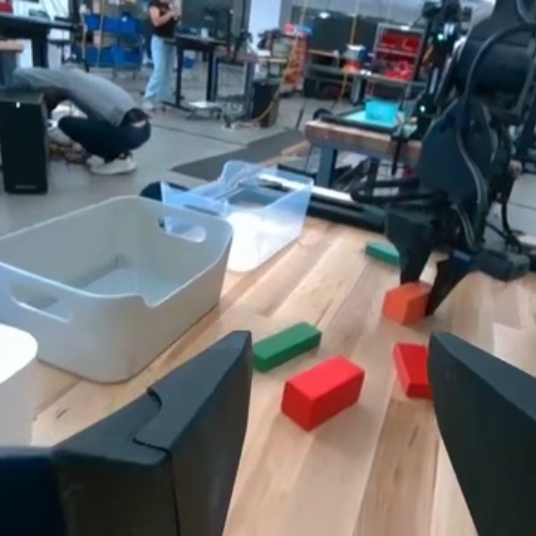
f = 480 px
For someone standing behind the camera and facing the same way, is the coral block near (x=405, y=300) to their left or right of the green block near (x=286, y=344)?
Right
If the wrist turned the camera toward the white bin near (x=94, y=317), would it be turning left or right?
Left
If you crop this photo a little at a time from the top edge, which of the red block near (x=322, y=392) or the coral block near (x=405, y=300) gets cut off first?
The coral block
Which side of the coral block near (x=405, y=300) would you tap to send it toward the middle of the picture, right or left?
Right
